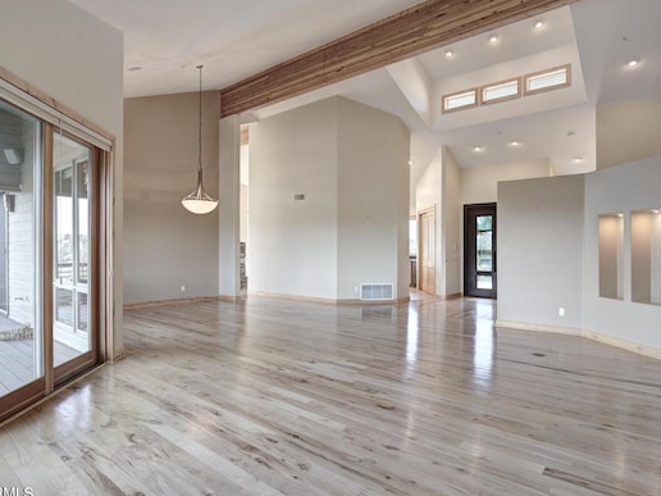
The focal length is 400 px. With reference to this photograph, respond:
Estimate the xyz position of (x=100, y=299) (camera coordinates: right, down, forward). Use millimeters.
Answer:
(-2421, 540, 4334)

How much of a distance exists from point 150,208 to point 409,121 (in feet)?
19.8

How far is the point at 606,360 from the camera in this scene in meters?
4.36

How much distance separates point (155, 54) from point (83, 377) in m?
4.40

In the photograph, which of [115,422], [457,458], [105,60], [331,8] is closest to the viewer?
[457,458]

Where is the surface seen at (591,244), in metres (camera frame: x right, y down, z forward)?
(3.77, -0.06, 5.51)

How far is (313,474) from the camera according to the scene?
7.29 feet

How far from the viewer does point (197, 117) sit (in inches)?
360

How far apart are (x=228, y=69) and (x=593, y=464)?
796cm

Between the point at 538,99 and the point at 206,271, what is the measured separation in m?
7.94

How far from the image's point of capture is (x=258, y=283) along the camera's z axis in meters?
10.3

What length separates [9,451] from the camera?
8.36 feet

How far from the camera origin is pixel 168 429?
2813 millimetres

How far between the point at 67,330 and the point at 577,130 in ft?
31.1

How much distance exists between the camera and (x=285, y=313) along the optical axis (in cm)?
766

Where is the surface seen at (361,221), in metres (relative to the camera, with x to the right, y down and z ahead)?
(0.73, -0.61, 8.97)

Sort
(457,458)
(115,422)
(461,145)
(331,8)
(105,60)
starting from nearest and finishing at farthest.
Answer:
(457,458) < (115,422) < (105,60) < (331,8) < (461,145)

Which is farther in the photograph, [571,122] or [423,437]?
[571,122]

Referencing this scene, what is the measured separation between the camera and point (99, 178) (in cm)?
432

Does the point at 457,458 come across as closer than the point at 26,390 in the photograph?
Yes

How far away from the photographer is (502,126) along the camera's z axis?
8.38 meters

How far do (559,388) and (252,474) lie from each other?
2801 mm
